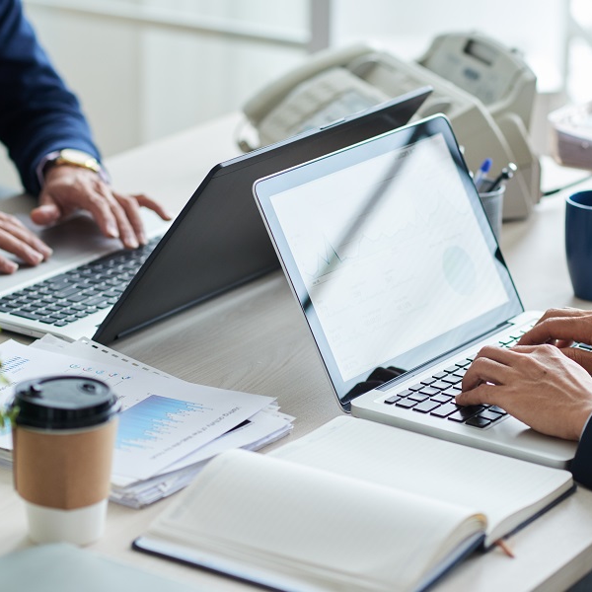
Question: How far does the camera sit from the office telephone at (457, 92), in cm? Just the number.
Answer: 185

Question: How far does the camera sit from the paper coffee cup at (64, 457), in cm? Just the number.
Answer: 116

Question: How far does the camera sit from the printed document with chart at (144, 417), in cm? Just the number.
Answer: 134

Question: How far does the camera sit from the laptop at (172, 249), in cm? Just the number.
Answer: 147

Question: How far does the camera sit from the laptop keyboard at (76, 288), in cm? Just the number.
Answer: 162

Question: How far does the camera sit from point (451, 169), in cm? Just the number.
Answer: 154

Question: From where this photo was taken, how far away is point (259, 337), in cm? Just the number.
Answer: 155

